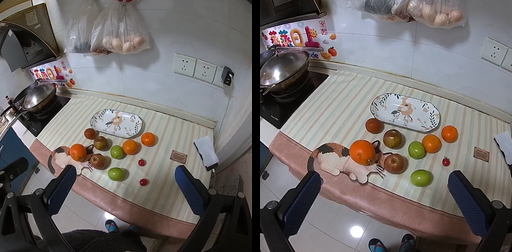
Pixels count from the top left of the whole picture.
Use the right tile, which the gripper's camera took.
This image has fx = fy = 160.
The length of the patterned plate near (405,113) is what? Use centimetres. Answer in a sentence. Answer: From one end to the other, the patterned plate near (405,113) is roughly 29 centimeters.
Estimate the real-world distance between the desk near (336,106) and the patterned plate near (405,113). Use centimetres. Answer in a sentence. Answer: The actual distance between the desk near (336,106) and the patterned plate near (405,113) is close to 30 centimeters.
